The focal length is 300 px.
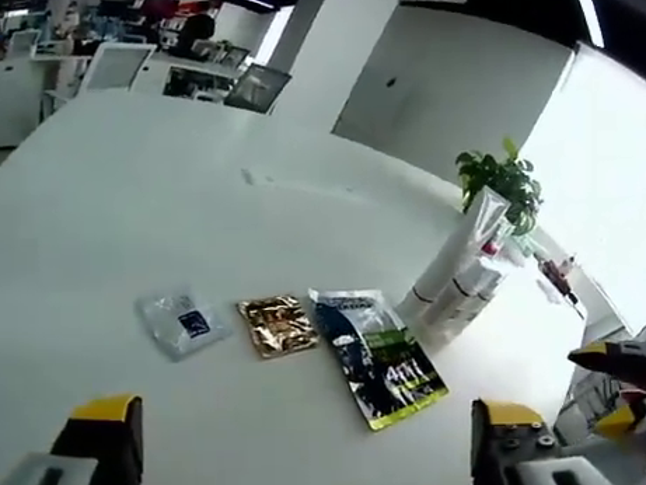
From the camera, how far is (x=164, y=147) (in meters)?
0.465

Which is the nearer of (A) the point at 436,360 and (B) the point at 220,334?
(B) the point at 220,334

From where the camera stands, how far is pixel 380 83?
10.479 feet

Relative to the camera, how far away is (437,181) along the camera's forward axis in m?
1.447

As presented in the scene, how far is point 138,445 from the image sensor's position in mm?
67

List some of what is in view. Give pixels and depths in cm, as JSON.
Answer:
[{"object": "potted plant", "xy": [499, 184], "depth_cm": 89.1}]

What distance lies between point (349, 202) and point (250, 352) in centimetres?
41.8

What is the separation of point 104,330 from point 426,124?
318.4cm

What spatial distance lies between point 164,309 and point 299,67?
111.33 inches

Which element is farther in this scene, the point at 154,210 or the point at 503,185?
the point at 503,185

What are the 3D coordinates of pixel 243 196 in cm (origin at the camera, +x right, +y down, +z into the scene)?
(-11.9, -6.9, 42.9)

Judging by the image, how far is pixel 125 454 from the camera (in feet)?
0.176

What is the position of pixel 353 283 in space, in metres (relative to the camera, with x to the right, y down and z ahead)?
(0.039, 0.051, 0.366)

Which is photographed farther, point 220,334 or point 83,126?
point 83,126

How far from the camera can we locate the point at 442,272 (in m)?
0.321

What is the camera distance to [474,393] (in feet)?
0.945

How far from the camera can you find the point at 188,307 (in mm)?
231

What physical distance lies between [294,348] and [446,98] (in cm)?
311.9
